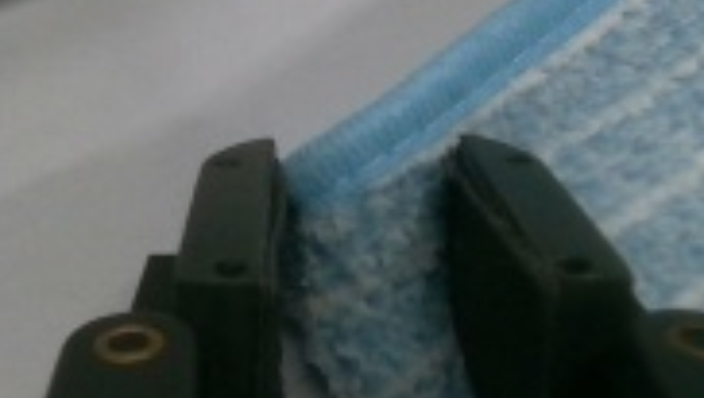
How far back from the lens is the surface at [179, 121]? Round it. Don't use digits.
Twelve centimetres
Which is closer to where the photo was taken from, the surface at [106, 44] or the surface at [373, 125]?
The surface at [373, 125]
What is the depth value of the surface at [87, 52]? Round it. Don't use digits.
Twelve centimetres
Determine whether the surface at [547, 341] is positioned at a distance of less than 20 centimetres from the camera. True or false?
True
